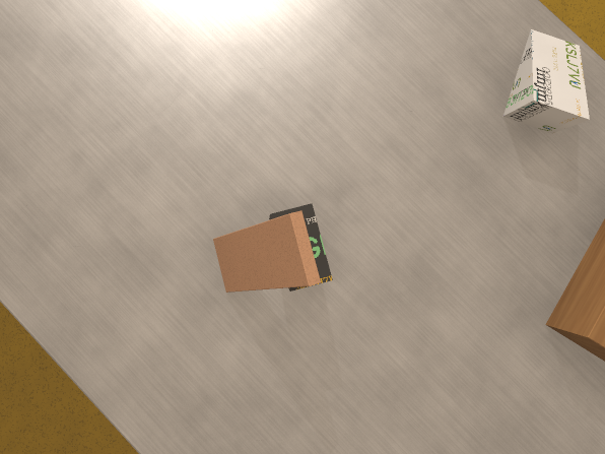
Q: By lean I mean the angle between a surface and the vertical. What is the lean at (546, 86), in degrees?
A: 60
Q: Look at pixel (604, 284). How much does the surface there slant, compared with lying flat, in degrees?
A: 90
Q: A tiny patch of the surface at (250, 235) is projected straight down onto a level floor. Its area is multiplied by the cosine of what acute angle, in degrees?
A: 61
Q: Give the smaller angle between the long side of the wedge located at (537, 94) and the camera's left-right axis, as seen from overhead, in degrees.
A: 70
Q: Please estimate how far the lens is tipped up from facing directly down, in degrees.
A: 5
